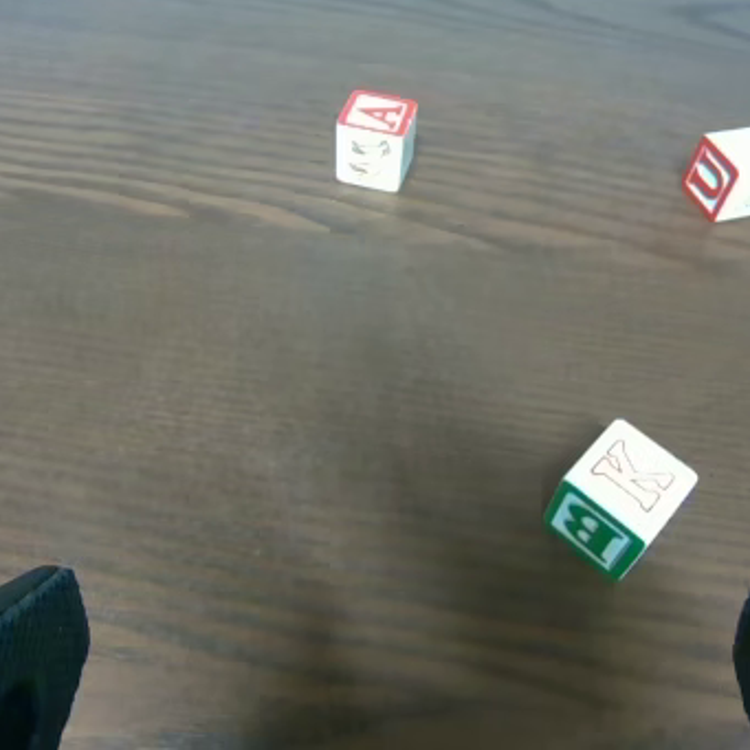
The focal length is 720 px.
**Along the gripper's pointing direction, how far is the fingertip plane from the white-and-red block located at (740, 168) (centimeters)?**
24.4 cm along the approach axis.

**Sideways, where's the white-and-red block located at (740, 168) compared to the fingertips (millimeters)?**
It comes to 146 mm to the right.

